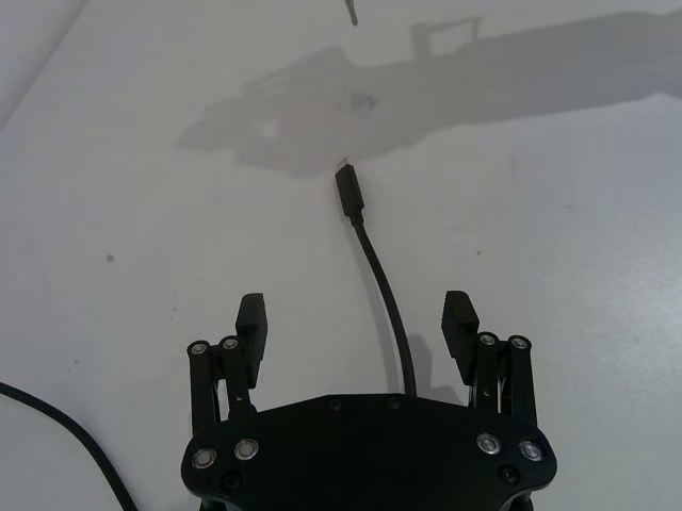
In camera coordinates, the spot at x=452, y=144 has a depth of 236 mm.
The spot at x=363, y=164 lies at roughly 247 mm from the camera.
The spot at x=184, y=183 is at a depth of 280 mm.
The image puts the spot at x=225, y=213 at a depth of 262 mm.
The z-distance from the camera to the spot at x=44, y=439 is 244 mm.
